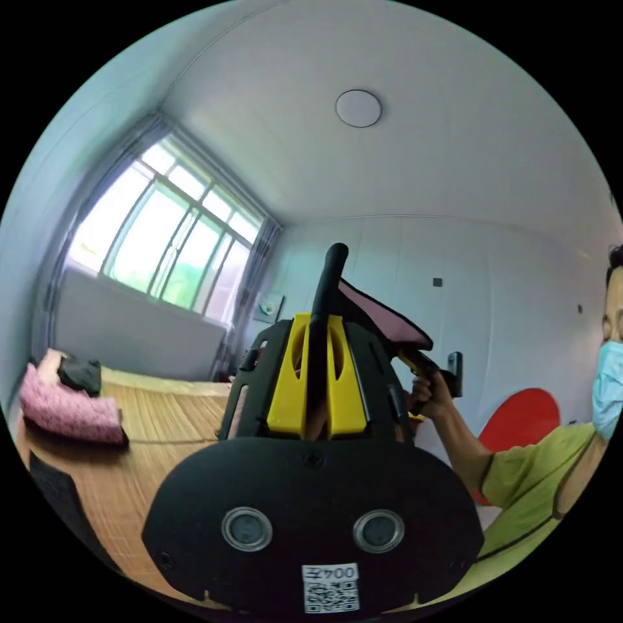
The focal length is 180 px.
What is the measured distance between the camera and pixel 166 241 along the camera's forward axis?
1783 millimetres

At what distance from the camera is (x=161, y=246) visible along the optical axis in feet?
5.728

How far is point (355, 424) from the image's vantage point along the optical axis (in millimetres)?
62

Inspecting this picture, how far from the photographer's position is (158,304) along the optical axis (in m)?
1.783

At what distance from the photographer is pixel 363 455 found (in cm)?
4.6

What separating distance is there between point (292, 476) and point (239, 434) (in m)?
0.026

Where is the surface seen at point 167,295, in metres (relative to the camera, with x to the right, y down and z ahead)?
(-1.884, -0.292, 1.929)

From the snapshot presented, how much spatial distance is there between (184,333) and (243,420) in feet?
8.762

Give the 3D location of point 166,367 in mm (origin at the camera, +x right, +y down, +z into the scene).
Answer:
(-1912, 644, 1889)

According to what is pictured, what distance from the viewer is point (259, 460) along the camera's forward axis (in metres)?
0.044

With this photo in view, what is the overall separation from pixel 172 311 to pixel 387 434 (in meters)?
2.646

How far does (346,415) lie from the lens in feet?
0.212

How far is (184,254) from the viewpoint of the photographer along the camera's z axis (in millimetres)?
2044

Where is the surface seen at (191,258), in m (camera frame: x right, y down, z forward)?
(-1.693, -0.826, 2.142)

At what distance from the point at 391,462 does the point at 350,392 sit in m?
0.033

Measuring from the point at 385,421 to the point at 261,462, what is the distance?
47 mm

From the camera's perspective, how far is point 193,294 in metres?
2.260
